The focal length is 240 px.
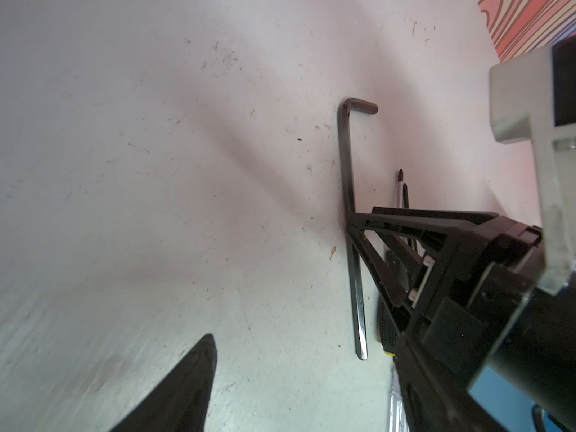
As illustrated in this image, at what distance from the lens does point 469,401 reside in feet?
0.198

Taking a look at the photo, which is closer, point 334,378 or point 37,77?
point 37,77

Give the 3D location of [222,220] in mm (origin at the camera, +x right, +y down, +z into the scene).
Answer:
(-38, 2, 148)

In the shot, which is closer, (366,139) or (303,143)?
(303,143)

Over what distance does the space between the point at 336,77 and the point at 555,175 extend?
0.161 m

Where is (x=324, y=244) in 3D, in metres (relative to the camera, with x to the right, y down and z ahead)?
(0.028, 0.020, 0.184)

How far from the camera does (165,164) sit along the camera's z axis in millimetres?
134

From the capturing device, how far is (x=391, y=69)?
0.779ft

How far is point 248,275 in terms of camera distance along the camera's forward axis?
0.154 meters

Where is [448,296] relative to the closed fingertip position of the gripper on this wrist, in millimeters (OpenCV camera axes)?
(69, -14, 13)

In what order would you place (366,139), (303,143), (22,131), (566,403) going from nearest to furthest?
1. (566,403)
2. (22,131)
3. (303,143)
4. (366,139)

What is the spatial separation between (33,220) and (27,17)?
0.081m

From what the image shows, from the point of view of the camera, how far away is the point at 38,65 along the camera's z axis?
11.1cm

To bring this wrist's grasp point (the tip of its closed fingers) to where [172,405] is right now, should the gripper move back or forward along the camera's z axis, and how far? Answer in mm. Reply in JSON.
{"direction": "back", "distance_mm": 28}

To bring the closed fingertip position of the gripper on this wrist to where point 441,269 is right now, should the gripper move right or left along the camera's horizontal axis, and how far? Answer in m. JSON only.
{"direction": "right", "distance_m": 0.067}

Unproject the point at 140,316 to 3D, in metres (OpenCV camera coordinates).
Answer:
(-0.072, 0.046, 0.126)

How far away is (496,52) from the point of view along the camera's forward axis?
39.6 centimetres

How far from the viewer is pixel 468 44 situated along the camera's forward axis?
339 millimetres

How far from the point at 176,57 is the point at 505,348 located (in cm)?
21.2

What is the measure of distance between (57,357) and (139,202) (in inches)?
2.70

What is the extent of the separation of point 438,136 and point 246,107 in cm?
24.5

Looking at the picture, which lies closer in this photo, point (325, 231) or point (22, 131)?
point (22, 131)

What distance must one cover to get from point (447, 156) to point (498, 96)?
0.227 m

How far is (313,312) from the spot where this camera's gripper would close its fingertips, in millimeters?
85

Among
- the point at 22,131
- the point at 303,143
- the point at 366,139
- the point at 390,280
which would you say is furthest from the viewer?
the point at 366,139

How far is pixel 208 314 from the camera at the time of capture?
0.466 ft

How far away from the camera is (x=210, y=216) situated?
0.144 meters
